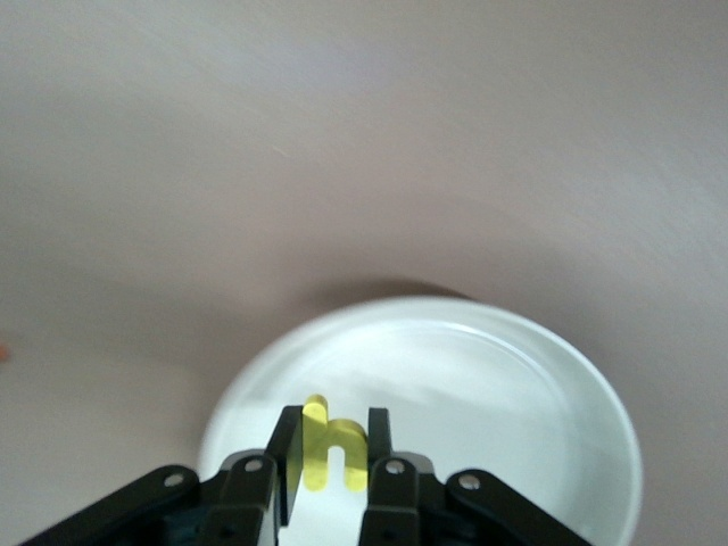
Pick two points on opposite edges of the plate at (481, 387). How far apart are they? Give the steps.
Physical size: about 17.2 cm
Opposite edges: (241, 373), (636, 440)
Size in pixels = sqrt((636 - 241)^2 + (440 - 373)^2) = 401 px
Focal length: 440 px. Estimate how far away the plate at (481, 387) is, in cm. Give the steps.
Distance from the camera = focal length * physical size / size in pixels = 440 * 17.2 / 401 = 18.9 cm
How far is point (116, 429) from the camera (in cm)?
22.1
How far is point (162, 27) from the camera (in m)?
0.18
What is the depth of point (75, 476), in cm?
22.8
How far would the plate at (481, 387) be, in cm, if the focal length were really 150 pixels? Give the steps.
Distance from the camera = focal length * physical size / size in pixels = 150 * 17.2 / 401 = 6.4 cm
